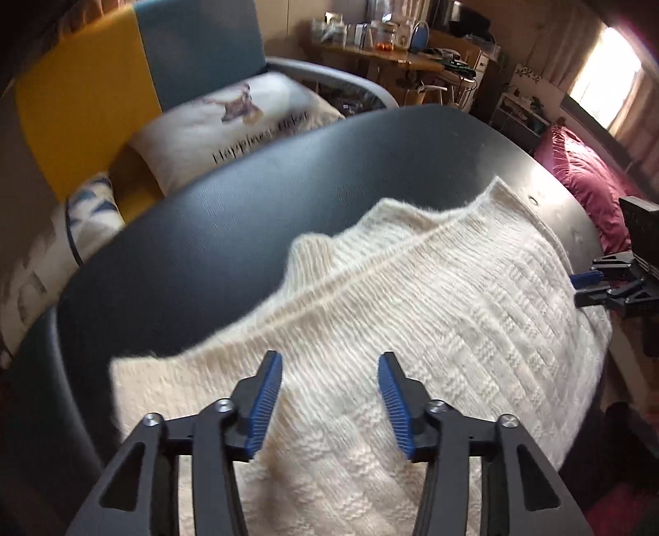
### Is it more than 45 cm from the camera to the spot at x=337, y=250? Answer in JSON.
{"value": false}

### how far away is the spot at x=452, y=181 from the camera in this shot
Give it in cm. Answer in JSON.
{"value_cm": 28.0}

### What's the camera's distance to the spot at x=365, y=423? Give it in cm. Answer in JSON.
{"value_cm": 12.0}

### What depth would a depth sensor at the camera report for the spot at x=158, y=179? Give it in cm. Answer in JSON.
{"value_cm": 42.4}

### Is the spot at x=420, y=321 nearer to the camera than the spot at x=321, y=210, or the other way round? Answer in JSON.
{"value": "spot at x=420, y=321"}

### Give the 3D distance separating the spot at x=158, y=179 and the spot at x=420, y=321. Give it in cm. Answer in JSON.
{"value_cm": 57.4}

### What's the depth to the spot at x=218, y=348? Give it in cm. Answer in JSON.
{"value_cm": 14.3}

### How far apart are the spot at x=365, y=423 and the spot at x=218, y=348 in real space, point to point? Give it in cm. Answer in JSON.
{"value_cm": 9.7}

